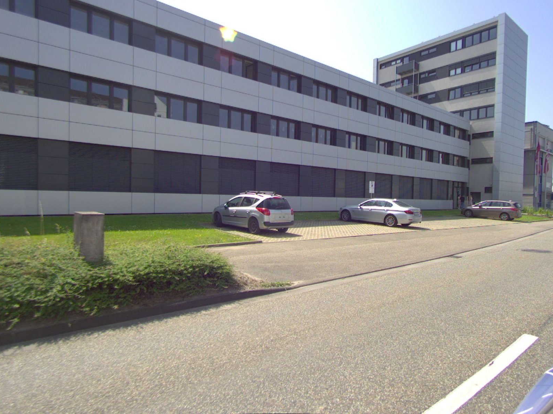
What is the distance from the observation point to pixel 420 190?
3597cm

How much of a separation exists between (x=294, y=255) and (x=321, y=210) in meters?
18.2

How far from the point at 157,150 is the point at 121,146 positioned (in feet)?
6.19

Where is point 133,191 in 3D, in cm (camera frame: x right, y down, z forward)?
(-744, -80, 1802)

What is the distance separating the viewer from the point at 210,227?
48.7 ft

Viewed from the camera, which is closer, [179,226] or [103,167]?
[179,226]

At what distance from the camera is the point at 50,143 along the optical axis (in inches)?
617

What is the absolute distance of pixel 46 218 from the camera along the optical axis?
571 inches

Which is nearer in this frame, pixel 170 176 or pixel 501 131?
pixel 170 176

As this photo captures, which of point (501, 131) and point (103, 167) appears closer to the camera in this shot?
point (103, 167)

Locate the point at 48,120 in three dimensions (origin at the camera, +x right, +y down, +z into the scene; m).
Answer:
(-10.22, -3.75, 15.49)

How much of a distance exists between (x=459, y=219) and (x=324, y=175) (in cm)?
1057

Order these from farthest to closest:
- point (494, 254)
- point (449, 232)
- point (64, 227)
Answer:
point (449, 232)
point (64, 227)
point (494, 254)

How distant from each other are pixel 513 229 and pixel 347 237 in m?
12.6

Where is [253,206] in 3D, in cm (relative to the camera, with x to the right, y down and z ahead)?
(-90, 0, 1323)

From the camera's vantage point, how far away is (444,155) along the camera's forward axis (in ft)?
130

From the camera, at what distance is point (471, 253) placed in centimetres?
1067

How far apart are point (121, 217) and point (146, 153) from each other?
13.3 feet

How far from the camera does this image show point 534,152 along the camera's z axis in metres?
52.2

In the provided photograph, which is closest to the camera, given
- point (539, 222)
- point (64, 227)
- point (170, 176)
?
point (64, 227)

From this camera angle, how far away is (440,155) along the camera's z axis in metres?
39.0

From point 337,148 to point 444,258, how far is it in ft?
61.3

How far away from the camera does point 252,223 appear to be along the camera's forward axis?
43.4ft
